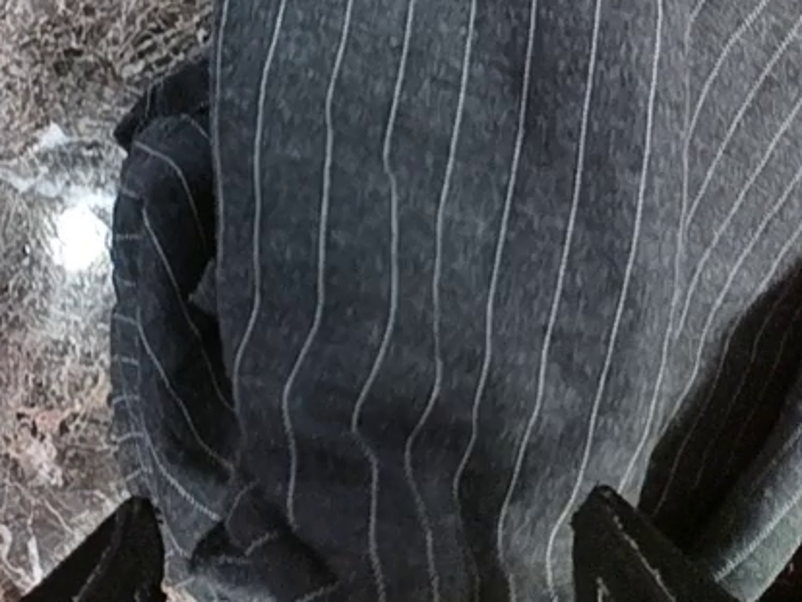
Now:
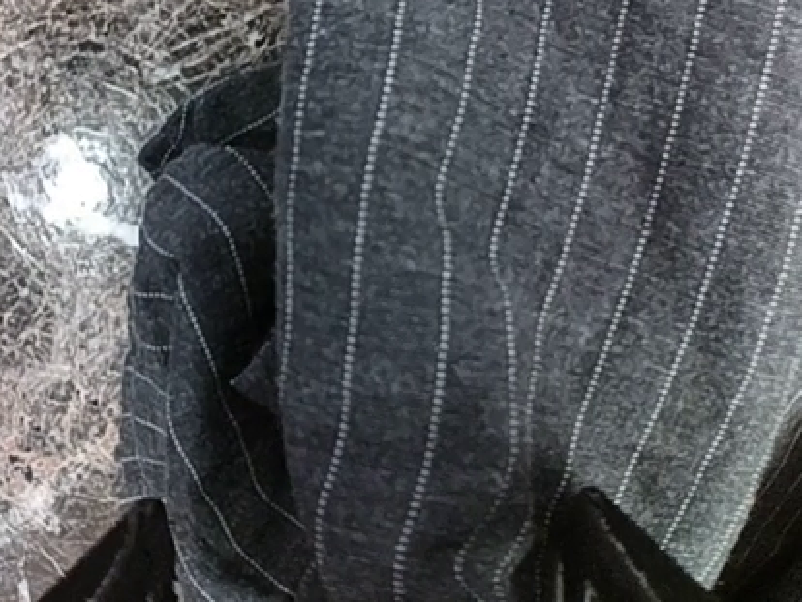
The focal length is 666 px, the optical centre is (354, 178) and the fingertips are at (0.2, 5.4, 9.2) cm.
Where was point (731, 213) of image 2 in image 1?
[590, 102]
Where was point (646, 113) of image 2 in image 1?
[506, 34]
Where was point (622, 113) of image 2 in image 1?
[487, 37]
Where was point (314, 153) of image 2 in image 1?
[228, 84]
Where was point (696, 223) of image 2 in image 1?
[562, 115]
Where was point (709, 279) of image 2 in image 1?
[582, 161]
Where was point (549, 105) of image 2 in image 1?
[424, 35]
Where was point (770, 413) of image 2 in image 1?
[665, 278]
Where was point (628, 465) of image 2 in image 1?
[543, 345]
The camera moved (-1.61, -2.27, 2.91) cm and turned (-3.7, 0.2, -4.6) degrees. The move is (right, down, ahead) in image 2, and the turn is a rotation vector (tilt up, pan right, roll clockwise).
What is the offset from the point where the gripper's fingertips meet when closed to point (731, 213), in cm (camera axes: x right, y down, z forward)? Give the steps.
Same point in image 1: (590, 102)
Lens distortion: too large to triangulate
Depth by eye ≈ 10.2 cm
Right of the camera ≈ 6.5 cm
Down from the camera ≈ 0.6 cm
From the fingertips = (right, down, depth) − fingertips = (6.5, 0.6, 10.2) − (0.2, 5.4, 9.2) = (6.3, -4.8, 1.0) cm
Would the fingertips close on that exact spot? no
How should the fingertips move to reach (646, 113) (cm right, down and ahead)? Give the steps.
Same point in image 1: (506, 34)
Lens distortion: too large to triangulate
Depth by eye ≈ 10.8 cm
Right of the camera ≈ 5.1 cm
Down from the camera ≈ -1.1 cm
From the fingertips = (right, down, depth) − fingertips = (5.1, -1.1, 10.8) − (0.2, 5.4, 9.2) = (4.9, -6.5, 1.6) cm
Would the fingertips close on that exact spot? no
